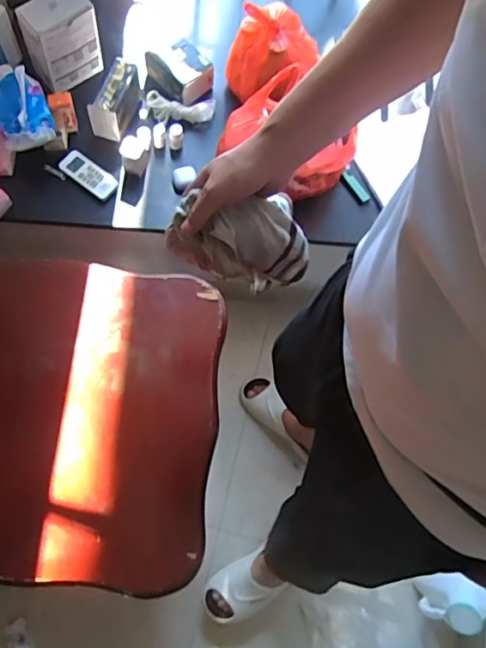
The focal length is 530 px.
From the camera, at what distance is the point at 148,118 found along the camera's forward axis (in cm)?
120.6

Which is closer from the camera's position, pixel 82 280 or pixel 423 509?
pixel 423 509

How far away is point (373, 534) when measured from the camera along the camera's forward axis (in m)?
0.600

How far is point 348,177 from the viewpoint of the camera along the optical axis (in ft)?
3.965

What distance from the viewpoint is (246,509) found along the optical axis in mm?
1294

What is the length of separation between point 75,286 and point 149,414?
25.9 centimetres

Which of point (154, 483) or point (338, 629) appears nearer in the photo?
point (154, 483)

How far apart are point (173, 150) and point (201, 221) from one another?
70.3cm

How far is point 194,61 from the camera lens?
117.9 cm

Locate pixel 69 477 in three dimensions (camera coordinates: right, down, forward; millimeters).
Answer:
(-276, 242, 788)

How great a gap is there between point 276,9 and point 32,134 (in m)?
0.572

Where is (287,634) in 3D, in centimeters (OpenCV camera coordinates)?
(9.1, 73.0, 123.5)

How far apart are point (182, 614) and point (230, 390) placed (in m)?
0.551

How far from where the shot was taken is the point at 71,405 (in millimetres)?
831

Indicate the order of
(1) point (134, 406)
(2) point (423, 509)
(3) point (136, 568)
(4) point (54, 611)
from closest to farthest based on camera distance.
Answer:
(2) point (423, 509) → (3) point (136, 568) → (1) point (134, 406) → (4) point (54, 611)

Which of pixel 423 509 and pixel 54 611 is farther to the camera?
pixel 54 611

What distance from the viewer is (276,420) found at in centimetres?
134.2

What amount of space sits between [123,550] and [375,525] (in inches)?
15.14

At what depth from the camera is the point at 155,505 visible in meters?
0.800

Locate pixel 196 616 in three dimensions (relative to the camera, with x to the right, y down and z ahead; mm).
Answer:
(-121, 694, 1220)

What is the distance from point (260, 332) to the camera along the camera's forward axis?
56.60 inches

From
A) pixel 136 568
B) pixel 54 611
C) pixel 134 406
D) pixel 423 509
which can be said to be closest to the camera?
pixel 423 509

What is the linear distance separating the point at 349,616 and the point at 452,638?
21.8cm
